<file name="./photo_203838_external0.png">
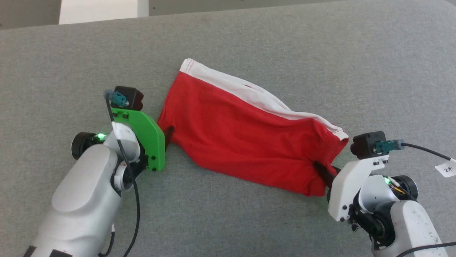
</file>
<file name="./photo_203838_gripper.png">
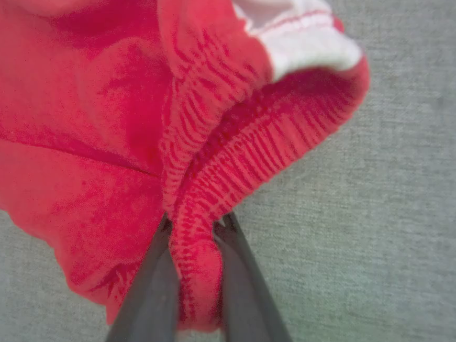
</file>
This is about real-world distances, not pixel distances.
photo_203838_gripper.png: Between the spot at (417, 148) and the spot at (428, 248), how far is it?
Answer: Roughly 0.035 metres
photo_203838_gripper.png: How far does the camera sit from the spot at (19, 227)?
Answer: Roughly 0.119 metres
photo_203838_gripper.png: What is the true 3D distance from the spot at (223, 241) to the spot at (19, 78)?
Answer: Roughly 0.134 metres
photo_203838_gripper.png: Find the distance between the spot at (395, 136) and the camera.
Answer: Roughly 0.104 metres
